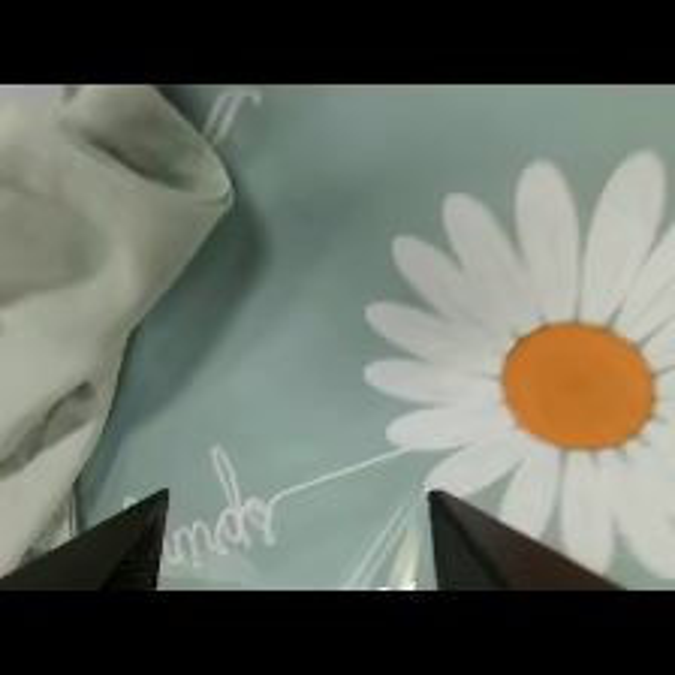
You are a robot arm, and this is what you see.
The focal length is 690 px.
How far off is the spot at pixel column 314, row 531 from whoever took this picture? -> 27.3 centimetres
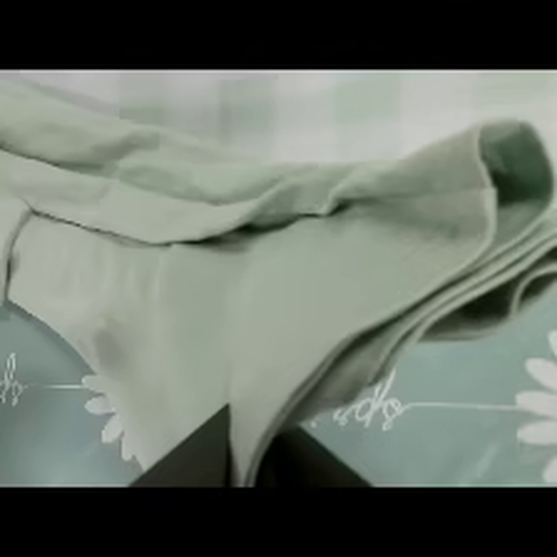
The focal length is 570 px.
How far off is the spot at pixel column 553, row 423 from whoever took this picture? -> 33.5 centimetres
